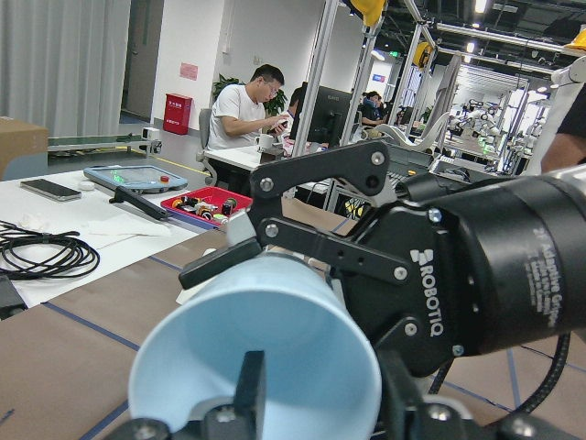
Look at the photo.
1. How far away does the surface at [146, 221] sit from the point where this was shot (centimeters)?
It's roughly 121.7 cm from the lens.
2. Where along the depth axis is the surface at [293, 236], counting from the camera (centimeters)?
About 17.7 cm.
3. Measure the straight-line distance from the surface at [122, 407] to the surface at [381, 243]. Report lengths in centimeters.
Around 45.2 cm.
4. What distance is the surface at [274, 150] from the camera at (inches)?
It's roughly 92.5 in from the lens.
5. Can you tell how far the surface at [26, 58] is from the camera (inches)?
134.4 in, roughly.
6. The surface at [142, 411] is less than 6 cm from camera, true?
no
